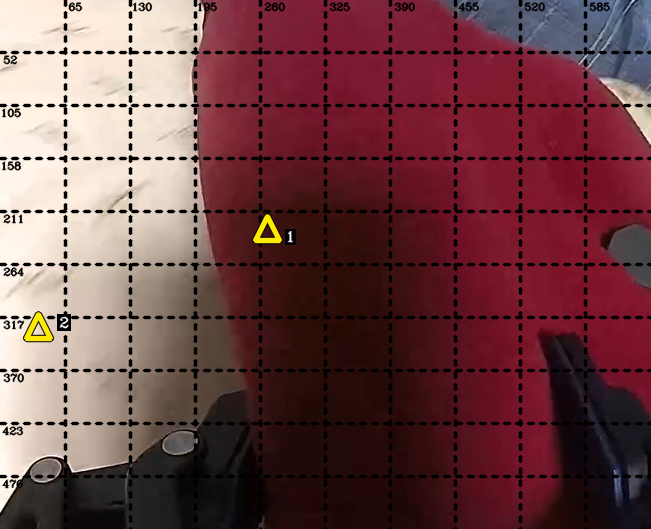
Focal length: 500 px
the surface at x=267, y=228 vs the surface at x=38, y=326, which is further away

The surface at x=38, y=326.

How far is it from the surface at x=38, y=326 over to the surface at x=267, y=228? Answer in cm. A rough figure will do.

10cm.

